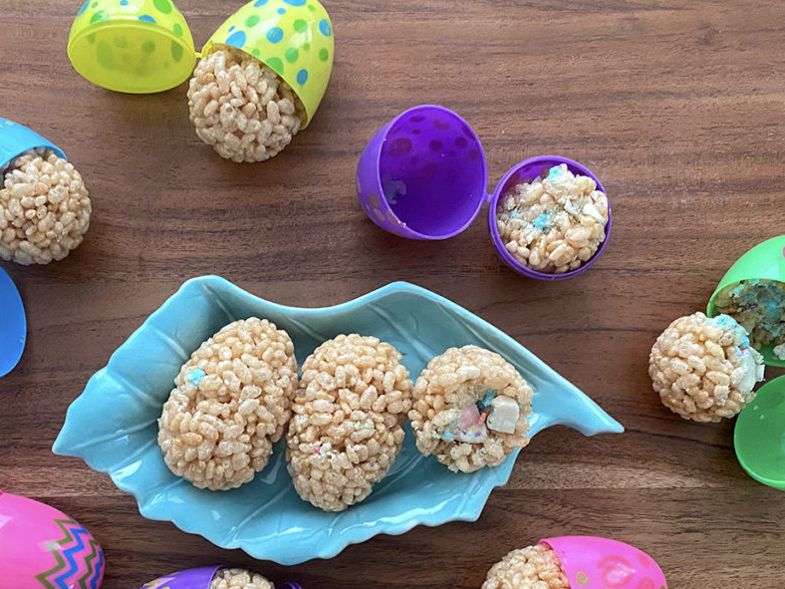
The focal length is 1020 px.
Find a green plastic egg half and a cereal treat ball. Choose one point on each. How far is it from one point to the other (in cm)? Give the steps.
Green plastic egg half: at (285, 42), depth ~ 34.5 cm
Cereal treat ball: at (346, 419), depth ~ 33.5 cm
Offset in the image plane ~ 12.9 cm
Depth offset = 34.5 - 33.5 = 1.0 cm
Distance = sqrt(offset in the image plane**2 + depth offset**2) = sqrt(12.9**2 + 1.0**2) = 12.9 cm
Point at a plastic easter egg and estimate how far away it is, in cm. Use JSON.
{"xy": [11, 549], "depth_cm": 33.9}
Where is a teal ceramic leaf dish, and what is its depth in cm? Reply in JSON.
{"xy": [274, 496], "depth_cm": 36.9}
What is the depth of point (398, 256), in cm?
37.9
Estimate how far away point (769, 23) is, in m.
0.391
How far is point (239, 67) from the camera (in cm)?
34.7
